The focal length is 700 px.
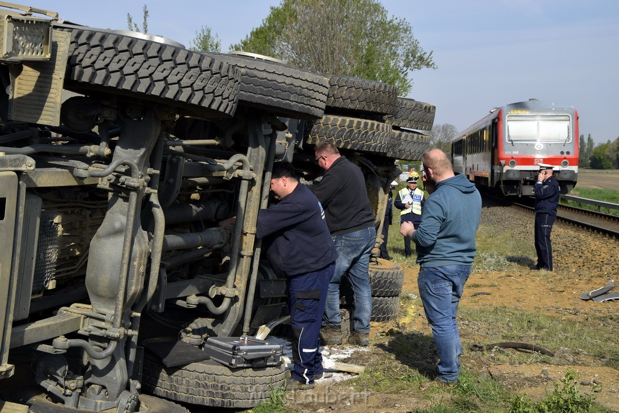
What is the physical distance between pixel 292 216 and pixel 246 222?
0.34m

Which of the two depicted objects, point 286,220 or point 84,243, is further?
point 286,220

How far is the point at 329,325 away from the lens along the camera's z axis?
6.25 metres

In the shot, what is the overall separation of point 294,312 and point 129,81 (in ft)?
7.38

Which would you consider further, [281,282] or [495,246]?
[495,246]

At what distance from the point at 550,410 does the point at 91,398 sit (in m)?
2.70

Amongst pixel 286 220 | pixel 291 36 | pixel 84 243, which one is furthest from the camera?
pixel 291 36

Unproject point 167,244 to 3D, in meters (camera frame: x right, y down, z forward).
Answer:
(-0.83, 0.22, 4.09)

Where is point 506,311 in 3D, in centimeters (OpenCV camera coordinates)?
(233, 124, 829)

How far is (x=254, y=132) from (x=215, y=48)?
100 feet

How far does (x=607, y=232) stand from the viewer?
51.3 feet

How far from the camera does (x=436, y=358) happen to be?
234 inches

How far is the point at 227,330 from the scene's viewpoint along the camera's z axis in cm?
482

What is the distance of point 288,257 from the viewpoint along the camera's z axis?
497cm

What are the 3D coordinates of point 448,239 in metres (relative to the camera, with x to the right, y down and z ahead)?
(1.00, 0.23, 5.04)

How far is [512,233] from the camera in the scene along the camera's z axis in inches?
690

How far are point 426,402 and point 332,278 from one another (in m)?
1.71

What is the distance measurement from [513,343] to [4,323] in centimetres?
458

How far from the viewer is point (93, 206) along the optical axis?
12.9 ft

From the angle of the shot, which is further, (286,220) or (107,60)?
(286,220)

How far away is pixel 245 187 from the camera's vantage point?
4.68 metres

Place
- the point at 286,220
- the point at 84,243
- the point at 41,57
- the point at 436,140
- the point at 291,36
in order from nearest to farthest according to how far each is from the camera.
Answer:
the point at 41,57 → the point at 84,243 → the point at 286,220 → the point at 291,36 → the point at 436,140

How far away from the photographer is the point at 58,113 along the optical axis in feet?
11.0
